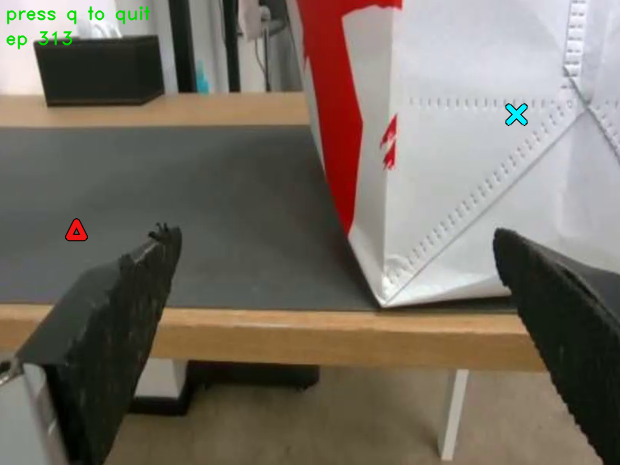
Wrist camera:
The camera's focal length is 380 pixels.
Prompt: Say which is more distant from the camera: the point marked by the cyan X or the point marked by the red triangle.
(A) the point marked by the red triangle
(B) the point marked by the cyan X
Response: A

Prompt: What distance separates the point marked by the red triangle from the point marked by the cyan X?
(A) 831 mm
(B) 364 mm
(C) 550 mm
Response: B

